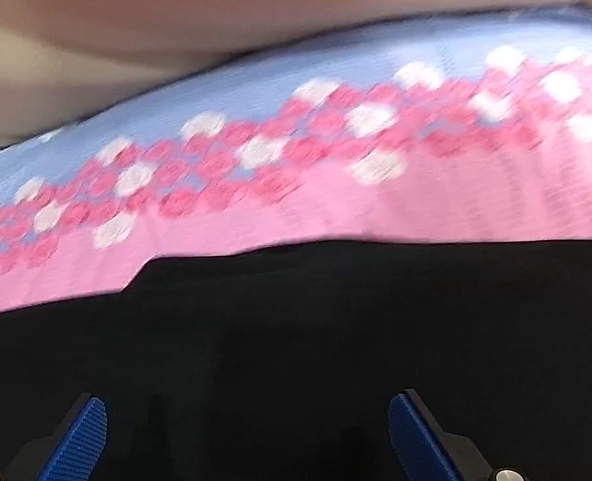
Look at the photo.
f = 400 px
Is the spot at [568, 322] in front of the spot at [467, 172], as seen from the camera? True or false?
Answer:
true
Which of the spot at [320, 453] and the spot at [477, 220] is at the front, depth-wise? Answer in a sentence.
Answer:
Out of the spot at [320, 453] and the spot at [477, 220], closest to the camera is the spot at [320, 453].
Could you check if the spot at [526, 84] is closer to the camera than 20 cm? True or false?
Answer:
false
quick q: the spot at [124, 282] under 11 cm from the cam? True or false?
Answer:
false
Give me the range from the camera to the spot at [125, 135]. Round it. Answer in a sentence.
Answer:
The spot at [125, 135] appears at a camera distance of 36 cm.
